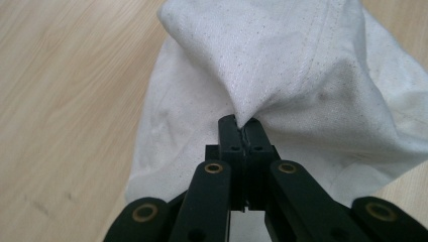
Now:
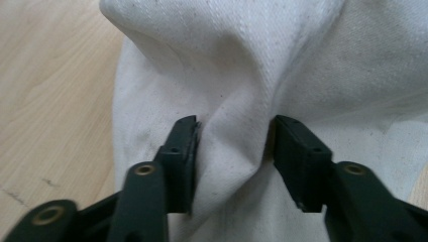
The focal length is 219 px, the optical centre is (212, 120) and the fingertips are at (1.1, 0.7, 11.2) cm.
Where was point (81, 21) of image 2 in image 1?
[97, 51]
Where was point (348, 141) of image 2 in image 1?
[313, 166]
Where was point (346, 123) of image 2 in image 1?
[317, 153]
